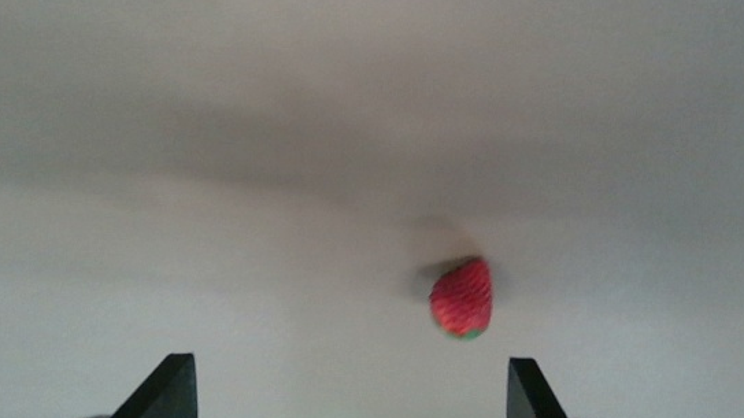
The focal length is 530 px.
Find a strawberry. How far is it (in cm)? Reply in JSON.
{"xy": [461, 298], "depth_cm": 25.0}
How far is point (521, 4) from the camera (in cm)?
18.5
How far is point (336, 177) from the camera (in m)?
0.23
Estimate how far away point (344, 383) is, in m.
0.33
